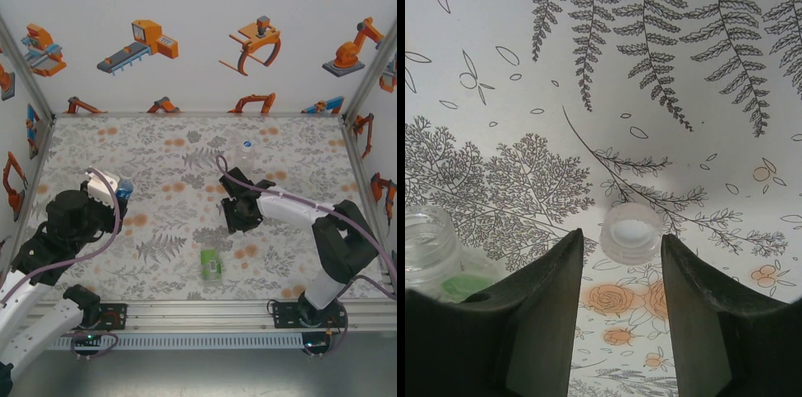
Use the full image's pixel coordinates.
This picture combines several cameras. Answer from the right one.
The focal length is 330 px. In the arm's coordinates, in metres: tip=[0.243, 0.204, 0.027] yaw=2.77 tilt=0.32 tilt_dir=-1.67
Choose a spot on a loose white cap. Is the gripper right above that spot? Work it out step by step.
Loose white cap: at (631, 232)
Where the gripper would land: (622, 234)
Gap right in the picture ~ 0.004 m
Gap up in the picture ~ 0.001 m
Picture right, in the arm's axes = (cos(yaw), sin(yaw)) = (cos(2.77), sin(2.77)) = (-0.932, 0.363)
Picture up, in the arm's axes = (-sin(yaw), cos(yaw)) = (-0.363, -0.932)
Move = gap right * picture right + gap up * picture up = 0.004 * (-0.932, 0.363) + 0.001 * (-0.363, -0.932) = (-0.004, 0.001) m
Target = tip + move = (0.243, 0.204) + (-0.004, 0.001) = (0.239, 0.205) m
Distance to move = sqrt((-0.004)**2 + 0.001**2) = 0.004 m
Lined up (within 0.02 m)? 0.004 < 0.02, so yes
